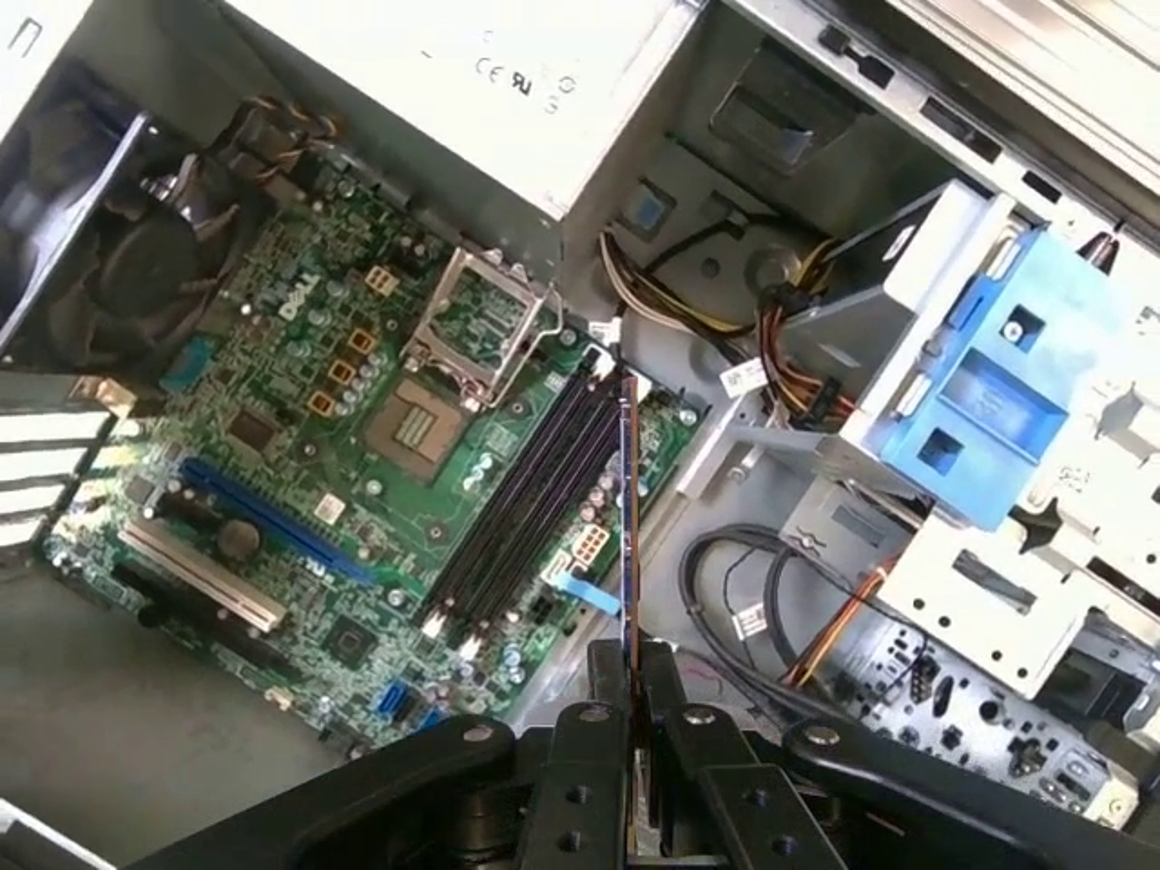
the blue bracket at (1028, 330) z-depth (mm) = 213
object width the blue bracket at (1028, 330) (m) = 0.04
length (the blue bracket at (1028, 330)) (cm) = 8
